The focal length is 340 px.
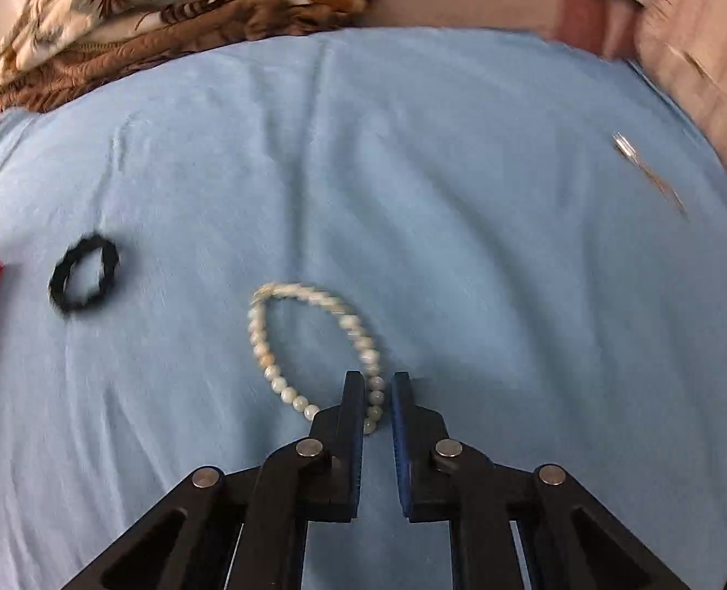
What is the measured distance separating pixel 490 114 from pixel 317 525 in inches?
10.07

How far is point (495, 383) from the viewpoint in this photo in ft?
0.398

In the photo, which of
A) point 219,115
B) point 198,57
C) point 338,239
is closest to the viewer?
point 338,239

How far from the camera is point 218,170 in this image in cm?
17.9

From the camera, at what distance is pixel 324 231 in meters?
0.157

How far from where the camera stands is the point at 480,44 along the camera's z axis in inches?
10.42

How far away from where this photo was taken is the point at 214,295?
143 mm

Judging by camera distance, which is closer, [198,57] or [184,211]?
[184,211]

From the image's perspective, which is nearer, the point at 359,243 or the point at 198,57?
the point at 359,243

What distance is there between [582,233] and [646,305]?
0.180 feet

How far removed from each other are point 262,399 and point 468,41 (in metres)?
0.374

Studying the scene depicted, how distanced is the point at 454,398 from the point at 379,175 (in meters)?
0.118

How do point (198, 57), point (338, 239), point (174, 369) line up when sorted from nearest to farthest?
1. point (174, 369)
2. point (338, 239)
3. point (198, 57)

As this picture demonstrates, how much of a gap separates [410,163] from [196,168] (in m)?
0.131

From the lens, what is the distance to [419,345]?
13.1cm

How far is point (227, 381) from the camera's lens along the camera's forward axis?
0.414ft

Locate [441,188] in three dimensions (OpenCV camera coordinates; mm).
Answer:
(40, -56, 166)

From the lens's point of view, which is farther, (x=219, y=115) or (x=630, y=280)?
(x=219, y=115)

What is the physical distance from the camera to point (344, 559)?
9.4 cm

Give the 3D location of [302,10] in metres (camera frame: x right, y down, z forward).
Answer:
(-0.072, -0.319, 0.270)

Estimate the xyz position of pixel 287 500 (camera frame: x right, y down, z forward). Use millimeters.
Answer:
(-18, 48, 66)

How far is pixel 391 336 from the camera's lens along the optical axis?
13.3cm

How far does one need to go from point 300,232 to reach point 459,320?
0.274 feet
